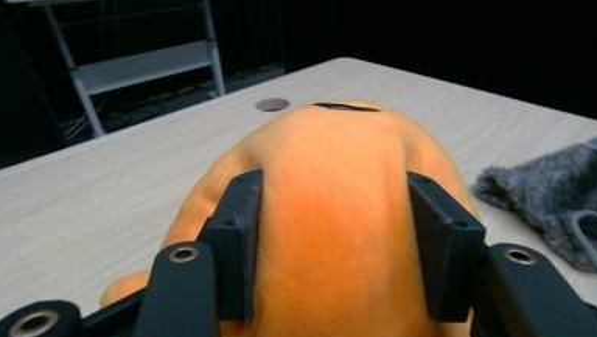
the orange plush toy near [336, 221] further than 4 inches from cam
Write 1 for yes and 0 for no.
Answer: 0
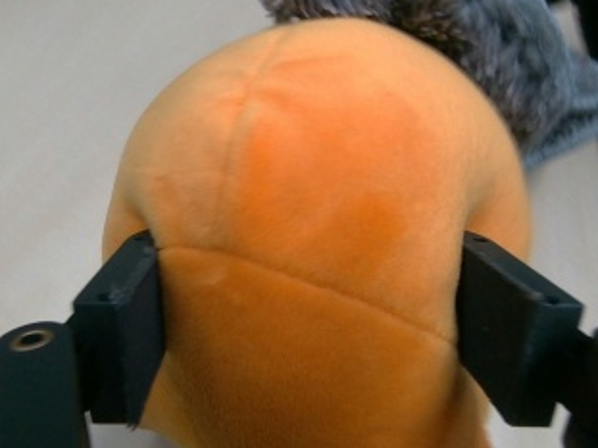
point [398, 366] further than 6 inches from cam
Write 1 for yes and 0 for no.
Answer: 0
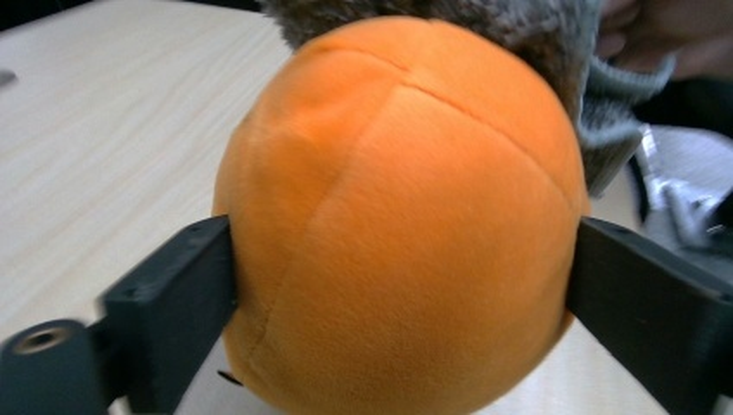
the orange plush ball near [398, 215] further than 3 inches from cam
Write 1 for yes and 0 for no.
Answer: 0
